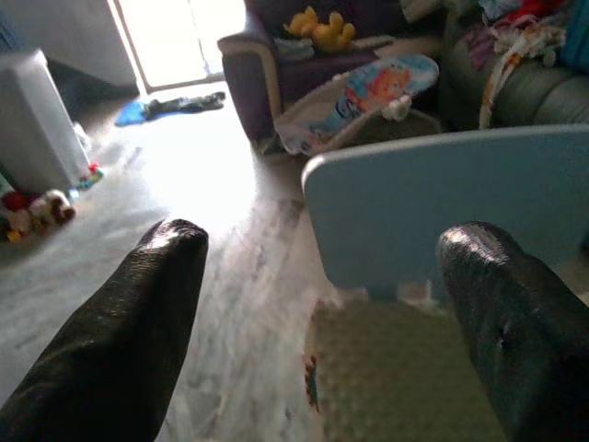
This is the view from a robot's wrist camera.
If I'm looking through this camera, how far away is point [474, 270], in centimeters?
8.3
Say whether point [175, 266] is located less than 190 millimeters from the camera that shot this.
yes
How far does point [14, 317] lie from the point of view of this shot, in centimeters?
108.0
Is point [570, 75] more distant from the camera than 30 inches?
yes
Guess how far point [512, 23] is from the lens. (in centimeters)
121.0
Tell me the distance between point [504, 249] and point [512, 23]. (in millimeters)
1451
